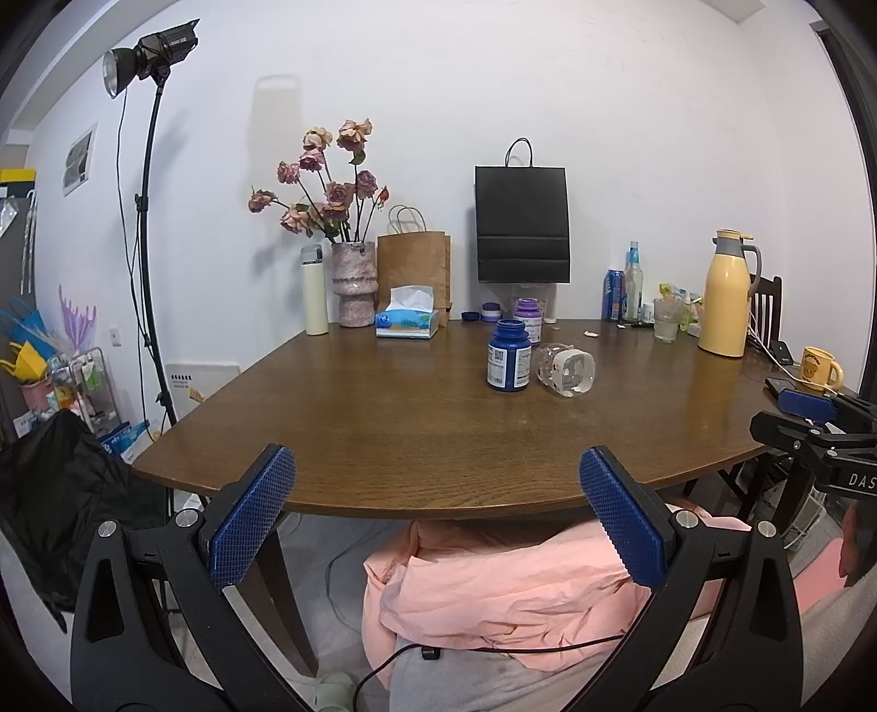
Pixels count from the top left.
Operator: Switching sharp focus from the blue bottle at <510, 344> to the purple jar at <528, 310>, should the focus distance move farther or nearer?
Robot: Farther
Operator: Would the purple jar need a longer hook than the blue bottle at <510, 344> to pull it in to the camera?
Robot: Yes
